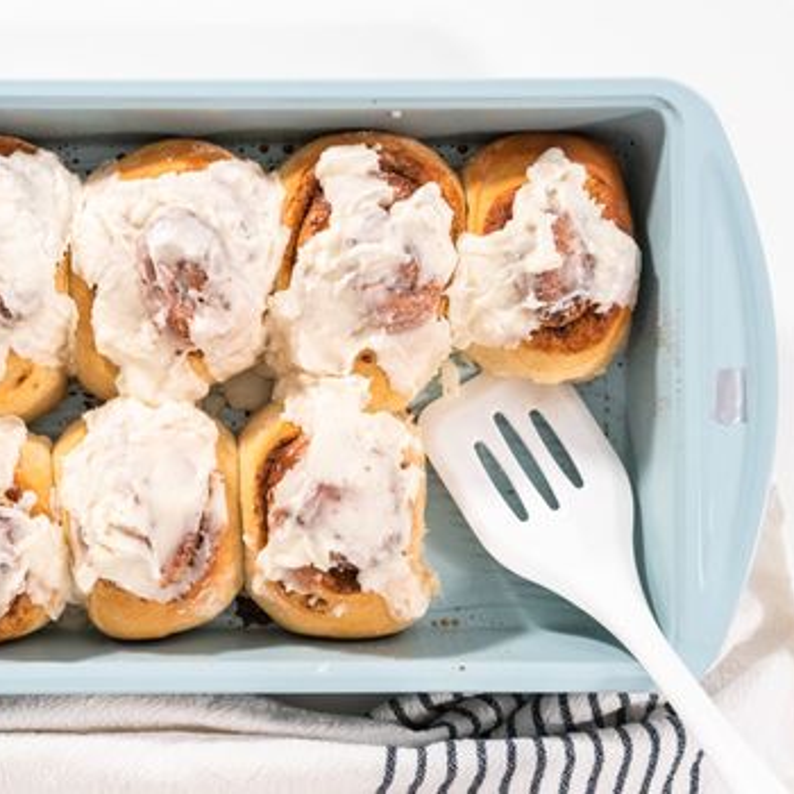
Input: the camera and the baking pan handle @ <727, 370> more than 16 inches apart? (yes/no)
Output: Yes
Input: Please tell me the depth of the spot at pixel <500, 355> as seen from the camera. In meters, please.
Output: 1.000 meters
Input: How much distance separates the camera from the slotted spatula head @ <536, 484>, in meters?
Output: 1.029 meters
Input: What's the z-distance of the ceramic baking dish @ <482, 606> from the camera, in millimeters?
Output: 1042 millimeters
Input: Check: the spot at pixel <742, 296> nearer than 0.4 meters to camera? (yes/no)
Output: No
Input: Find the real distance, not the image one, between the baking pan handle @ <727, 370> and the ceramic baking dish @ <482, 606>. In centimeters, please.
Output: 14.9 centimeters
